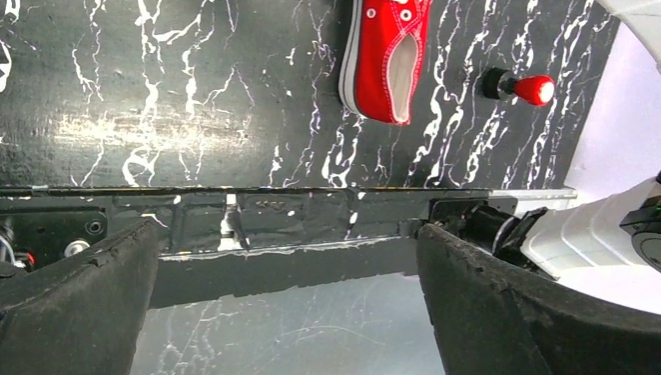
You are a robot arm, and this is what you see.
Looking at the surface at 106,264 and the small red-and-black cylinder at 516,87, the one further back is the small red-and-black cylinder at 516,87.
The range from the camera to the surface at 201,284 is forty-three centimetres.
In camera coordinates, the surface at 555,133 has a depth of seventy-three centimetres.
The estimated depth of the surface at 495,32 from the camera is fifty-six centimetres.
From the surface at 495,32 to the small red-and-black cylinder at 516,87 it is eight centimetres.
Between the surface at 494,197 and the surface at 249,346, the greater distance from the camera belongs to the surface at 494,197.
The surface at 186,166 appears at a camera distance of thirty-eight centimetres.
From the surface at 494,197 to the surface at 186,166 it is forty-nine centimetres.
